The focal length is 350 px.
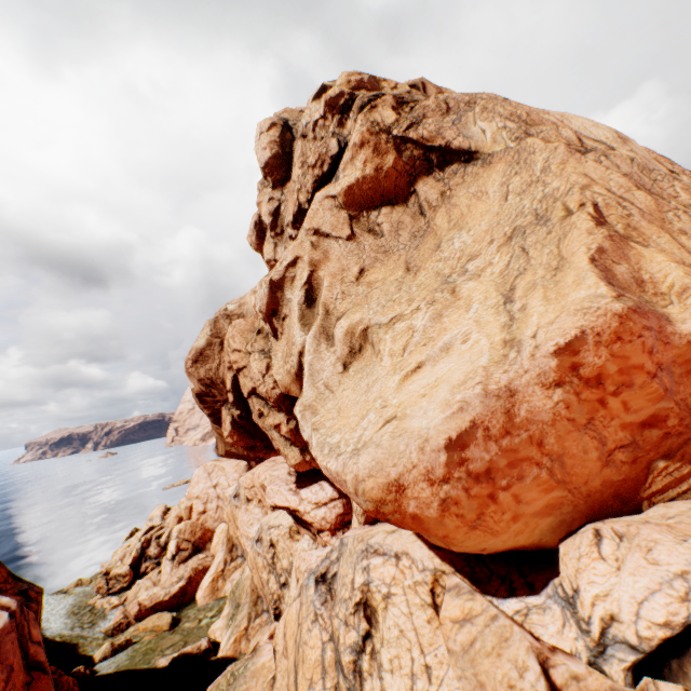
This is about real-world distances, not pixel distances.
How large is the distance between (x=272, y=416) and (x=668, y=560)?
13.2 metres

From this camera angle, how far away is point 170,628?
27.2 m

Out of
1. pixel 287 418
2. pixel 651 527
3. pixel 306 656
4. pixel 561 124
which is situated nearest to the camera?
pixel 651 527

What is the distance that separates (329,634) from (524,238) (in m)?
12.7

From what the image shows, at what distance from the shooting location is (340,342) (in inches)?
429

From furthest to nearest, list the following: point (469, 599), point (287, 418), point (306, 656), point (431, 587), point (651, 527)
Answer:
point (287, 418), point (306, 656), point (431, 587), point (469, 599), point (651, 527)

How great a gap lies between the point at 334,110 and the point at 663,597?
20555mm

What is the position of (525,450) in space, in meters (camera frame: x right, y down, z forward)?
(4.01, 2.35, 7.71)

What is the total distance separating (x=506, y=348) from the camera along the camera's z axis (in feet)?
27.0

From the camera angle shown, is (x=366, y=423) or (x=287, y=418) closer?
(x=366, y=423)

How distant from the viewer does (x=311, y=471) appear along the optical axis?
2209cm

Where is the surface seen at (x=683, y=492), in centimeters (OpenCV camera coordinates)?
(814, 354, 830)

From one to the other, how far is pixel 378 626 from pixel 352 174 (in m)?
16.0

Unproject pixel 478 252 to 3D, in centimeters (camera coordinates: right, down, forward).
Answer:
(436, -306, 1130)

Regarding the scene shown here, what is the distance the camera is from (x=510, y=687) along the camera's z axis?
21.1 feet

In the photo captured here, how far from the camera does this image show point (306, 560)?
14.0 meters

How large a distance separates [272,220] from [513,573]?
1828 centimetres

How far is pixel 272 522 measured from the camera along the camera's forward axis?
23266 millimetres

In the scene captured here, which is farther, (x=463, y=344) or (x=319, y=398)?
(x=319, y=398)

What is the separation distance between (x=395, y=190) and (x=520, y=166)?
4.99 m

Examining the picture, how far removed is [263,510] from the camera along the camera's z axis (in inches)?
1041

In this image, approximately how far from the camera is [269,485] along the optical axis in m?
22.0
